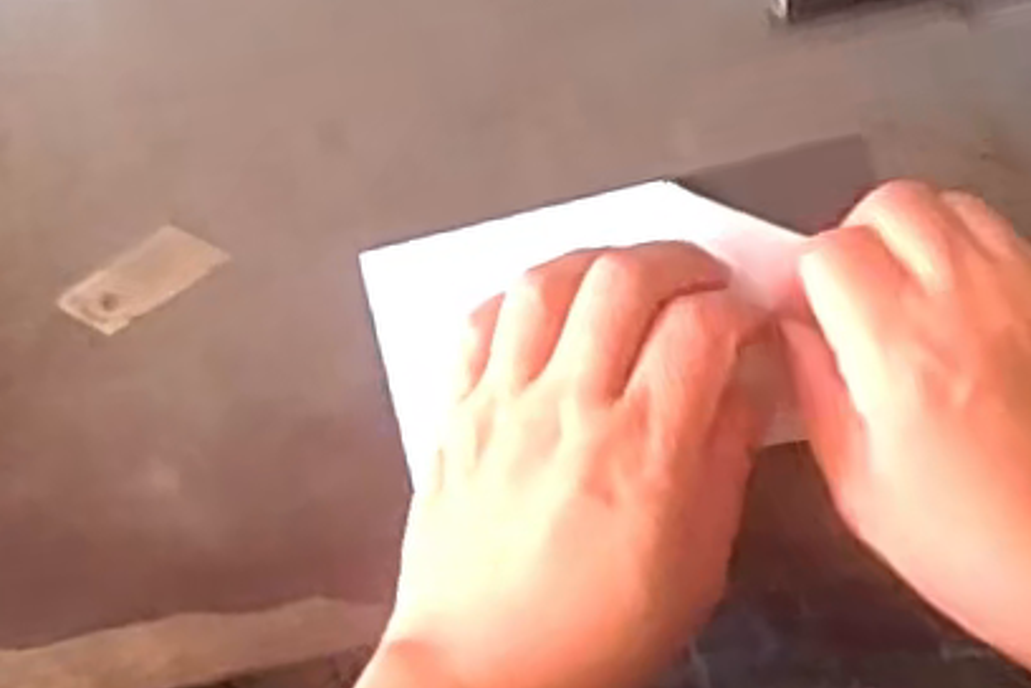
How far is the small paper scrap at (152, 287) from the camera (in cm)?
44.5
